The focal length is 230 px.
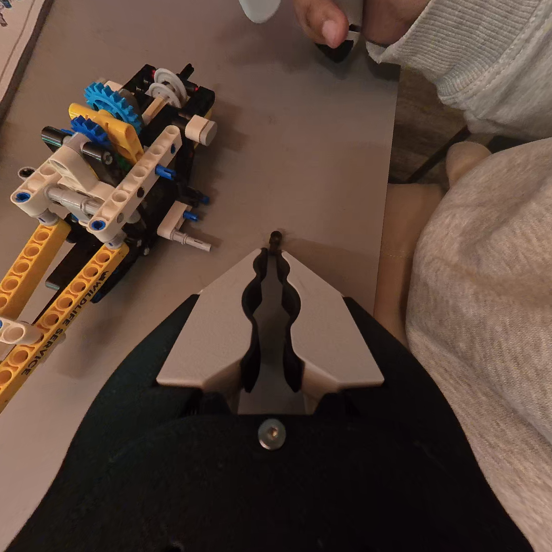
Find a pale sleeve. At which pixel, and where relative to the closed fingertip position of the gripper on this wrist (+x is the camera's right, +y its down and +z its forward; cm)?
[448, 44], offset (11.6, -14.2, 0.4)

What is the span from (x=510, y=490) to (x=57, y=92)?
34.9 centimetres

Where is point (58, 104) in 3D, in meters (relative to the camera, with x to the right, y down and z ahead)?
(-0.146, -0.116, 0.156)

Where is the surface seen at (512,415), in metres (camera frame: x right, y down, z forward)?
(0.112, 0.066, 0.109)

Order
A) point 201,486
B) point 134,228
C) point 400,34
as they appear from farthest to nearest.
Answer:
point 400,34 → point 134,228 → point 201,486

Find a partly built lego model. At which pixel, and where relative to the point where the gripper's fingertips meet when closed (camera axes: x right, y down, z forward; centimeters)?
[98,185], offset (-7.8, -2.6, -5.0)

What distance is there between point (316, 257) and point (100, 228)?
0.390ft

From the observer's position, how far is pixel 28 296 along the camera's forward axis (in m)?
0.102

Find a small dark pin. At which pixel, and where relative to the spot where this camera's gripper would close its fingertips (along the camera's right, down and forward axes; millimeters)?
[275, 238], offset (0, -10, -1)

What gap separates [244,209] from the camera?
0.158 m

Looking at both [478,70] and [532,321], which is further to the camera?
[478,70]

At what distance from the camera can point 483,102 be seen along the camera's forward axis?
0.181m

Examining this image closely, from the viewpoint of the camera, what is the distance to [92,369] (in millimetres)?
126

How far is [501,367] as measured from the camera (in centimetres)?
10.6

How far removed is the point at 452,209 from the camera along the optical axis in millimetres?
166

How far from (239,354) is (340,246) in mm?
116

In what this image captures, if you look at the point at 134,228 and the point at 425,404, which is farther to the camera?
the point at 134,228

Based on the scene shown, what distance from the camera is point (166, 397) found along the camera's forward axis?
0.061 metres

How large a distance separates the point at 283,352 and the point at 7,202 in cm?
18.8

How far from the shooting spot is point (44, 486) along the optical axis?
0.368 ft
